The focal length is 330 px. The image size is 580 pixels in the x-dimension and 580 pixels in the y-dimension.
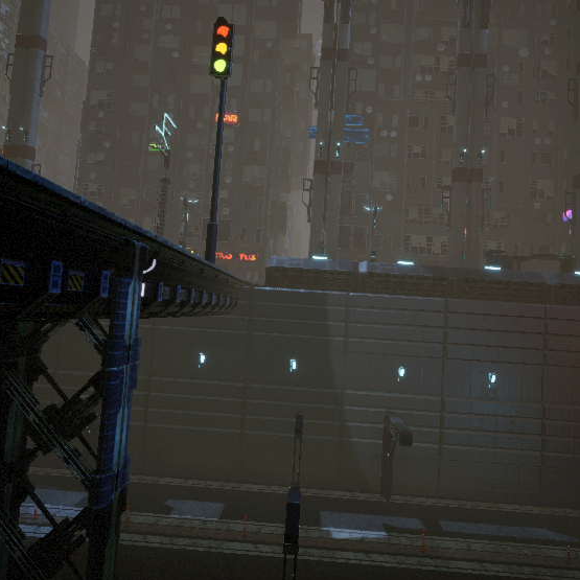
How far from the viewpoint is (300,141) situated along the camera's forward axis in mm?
45416

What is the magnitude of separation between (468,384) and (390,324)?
234 inches

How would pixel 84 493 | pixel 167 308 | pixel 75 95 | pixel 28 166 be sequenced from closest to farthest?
pixel 167 308 → pixel 84 493 → pixel 28 166 → pixel 75 95

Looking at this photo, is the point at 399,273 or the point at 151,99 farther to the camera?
the point at 151,99

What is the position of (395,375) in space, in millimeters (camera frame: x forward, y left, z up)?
(20302, -6499, -5256)

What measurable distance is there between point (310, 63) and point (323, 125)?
2364cm

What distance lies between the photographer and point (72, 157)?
70234 mm

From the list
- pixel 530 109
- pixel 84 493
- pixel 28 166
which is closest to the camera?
pixel 84 493

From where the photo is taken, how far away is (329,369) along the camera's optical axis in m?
20.5

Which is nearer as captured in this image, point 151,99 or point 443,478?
point 443,478

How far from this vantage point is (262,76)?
33.7 metres

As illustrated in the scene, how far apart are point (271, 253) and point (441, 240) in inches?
716

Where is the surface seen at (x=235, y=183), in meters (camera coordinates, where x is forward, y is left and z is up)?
(31.75, 5.08, 10.04)

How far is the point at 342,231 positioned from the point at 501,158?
17.3 m

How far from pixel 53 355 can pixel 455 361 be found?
2504 centimetres

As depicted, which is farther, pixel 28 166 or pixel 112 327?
pixel 28 166

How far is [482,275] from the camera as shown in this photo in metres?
21.0

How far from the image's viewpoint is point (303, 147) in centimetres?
4534

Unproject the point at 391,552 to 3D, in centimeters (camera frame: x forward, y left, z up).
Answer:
(1491, -460, -1186)

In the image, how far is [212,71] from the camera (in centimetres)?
1385

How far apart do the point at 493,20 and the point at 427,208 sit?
2124cm

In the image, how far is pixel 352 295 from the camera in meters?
20.5

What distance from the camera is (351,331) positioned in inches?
803
